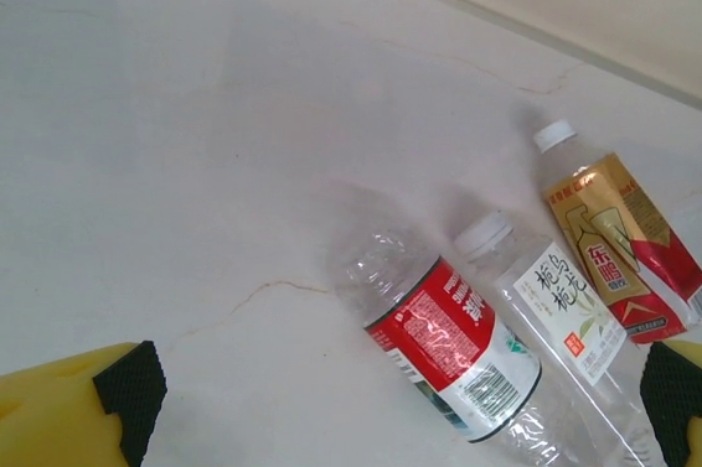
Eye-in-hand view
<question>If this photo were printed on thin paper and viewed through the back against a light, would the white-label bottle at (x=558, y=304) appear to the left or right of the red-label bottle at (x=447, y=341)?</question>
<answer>Left</answer>
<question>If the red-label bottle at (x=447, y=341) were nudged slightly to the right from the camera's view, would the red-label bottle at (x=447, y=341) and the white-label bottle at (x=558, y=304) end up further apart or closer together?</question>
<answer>Closer together</answer>
